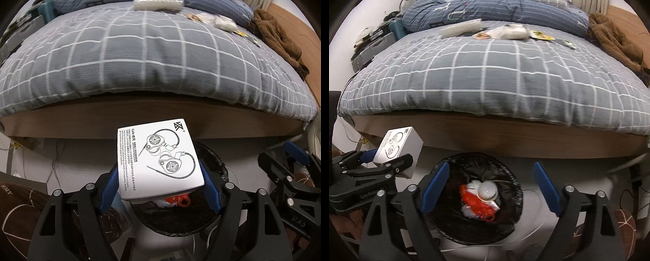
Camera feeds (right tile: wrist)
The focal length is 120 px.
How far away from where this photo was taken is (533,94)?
0.540 feet

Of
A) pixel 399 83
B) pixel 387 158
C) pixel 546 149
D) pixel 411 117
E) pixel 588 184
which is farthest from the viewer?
pixel 588 184

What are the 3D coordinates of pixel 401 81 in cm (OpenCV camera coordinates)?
(-17.4, -9.5, 17.6)

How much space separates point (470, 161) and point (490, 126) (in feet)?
0.609

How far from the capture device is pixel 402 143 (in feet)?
0.458

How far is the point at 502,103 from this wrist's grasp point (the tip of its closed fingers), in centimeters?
8.8

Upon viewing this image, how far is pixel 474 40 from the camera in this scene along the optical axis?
23.5 cm

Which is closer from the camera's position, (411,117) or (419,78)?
(419,78)

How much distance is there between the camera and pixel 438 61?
0.174 m

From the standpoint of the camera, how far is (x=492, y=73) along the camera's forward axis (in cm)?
16.0

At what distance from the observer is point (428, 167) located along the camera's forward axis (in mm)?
590

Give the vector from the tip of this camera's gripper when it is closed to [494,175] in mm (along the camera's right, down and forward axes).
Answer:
(5, 115, 270)

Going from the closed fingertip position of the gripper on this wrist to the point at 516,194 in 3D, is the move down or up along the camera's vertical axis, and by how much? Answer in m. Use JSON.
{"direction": "down", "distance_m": 0.135}

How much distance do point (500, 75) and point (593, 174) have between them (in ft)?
2.495

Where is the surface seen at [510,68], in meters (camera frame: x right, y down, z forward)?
(0.026, -0.090, 0.161)

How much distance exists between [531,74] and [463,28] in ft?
1.009

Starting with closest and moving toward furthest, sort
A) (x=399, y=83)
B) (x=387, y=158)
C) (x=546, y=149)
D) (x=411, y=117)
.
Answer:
(x=387, y=158) < (x=399, y=83) < (x=411, y=117) < (x=546, y=149)

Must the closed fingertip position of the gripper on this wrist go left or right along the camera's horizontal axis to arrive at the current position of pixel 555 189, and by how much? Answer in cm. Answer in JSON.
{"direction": "right", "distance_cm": 4.1}

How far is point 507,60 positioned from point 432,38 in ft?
1.255

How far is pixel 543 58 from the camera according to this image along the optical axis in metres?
0.172

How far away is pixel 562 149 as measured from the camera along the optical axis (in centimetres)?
29.7

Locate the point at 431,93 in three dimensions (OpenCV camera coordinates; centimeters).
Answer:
(-9.7, -6.0, 17.3)

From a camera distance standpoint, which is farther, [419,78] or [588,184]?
[588,184]

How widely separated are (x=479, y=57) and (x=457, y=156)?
28.7cm

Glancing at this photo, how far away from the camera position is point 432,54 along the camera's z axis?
0.640 feet

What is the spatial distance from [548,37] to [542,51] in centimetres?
16.3

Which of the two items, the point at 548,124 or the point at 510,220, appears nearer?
the point at 548,124
